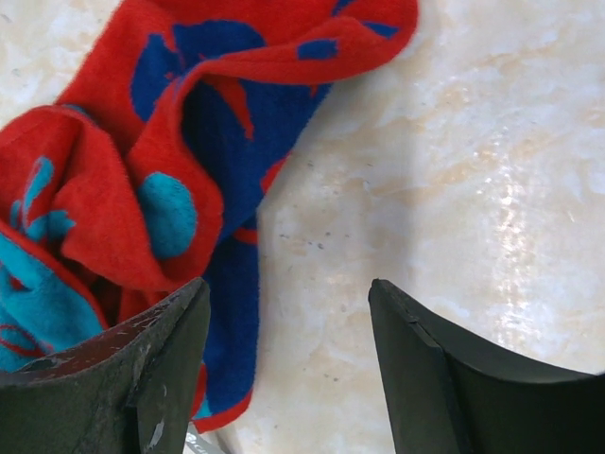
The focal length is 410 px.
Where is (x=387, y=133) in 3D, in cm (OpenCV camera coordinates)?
(4.1, -4.5, 19.8)

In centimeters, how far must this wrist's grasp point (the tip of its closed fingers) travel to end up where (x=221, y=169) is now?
7.6

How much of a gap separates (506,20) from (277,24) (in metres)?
0.105

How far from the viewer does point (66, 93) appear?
23.1 centimetres

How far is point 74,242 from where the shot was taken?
8.49 inches

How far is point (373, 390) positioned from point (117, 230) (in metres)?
0.157

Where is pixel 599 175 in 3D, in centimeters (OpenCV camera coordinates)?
(13.1, -2.3, 17.8)

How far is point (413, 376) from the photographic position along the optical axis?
97 millimetres

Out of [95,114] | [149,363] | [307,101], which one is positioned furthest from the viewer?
[95,114]

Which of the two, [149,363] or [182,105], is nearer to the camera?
[149,363]

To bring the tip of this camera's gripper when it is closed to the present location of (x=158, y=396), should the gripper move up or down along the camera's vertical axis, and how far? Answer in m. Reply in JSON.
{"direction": "down", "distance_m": 0.017}

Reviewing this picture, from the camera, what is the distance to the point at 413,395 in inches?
3.81

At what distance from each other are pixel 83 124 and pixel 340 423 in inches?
8.61

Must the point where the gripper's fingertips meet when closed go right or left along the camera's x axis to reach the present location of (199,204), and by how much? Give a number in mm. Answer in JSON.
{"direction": "left", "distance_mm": 45}

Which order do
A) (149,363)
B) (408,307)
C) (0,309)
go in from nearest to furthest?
(149,363) < (408,307) < (0,309)

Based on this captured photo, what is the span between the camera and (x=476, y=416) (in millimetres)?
63

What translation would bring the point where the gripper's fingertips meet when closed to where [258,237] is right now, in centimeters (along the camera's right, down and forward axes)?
(-2.0, -1.5, 7.5)

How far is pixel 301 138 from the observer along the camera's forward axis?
0.688 ft

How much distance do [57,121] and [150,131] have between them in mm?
75

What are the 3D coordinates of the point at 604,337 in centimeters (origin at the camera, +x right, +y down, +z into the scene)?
(14.1, 5.1, 18.8)

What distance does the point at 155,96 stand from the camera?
0.217 meters

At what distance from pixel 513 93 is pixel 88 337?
0.260 meters

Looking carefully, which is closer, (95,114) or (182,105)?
(182,105)

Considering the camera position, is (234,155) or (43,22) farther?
(43,22)

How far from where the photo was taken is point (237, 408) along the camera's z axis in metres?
0.229

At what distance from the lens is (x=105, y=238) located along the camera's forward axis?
0.202 meters

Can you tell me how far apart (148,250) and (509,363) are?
0.164m
